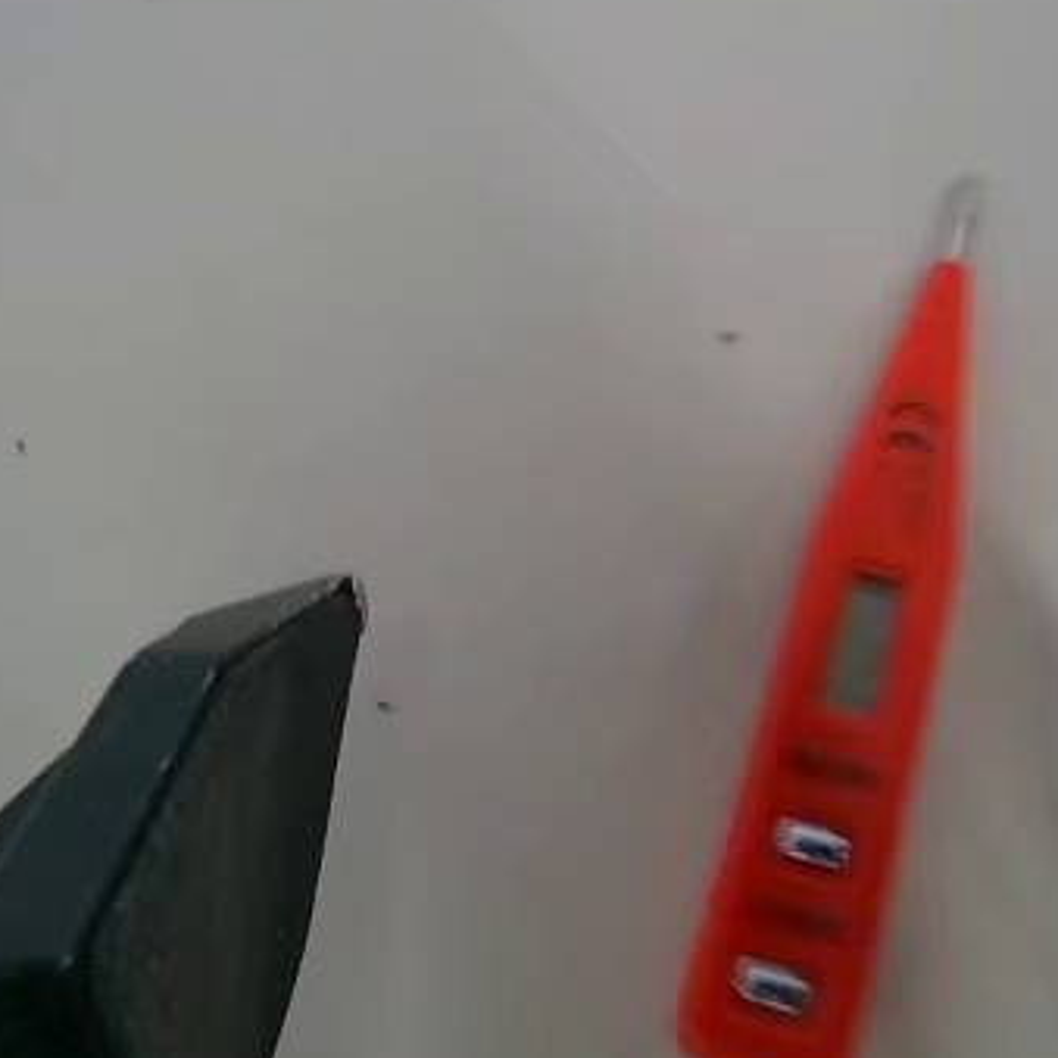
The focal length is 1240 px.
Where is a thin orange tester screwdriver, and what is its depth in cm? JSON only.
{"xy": [784, 956], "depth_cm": 11.5}
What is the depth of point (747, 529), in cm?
14.6
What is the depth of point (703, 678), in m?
0.136
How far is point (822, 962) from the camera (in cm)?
11.5
